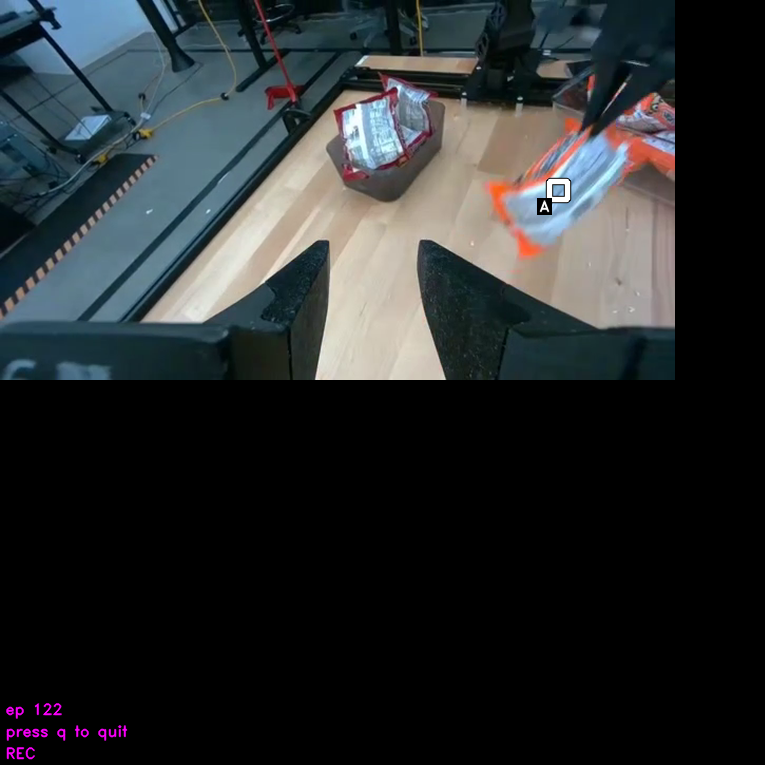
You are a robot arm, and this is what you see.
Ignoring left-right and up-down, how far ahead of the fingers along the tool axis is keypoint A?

About 21.2 centimeters.

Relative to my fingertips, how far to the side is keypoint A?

Right 19.9 centimeters.

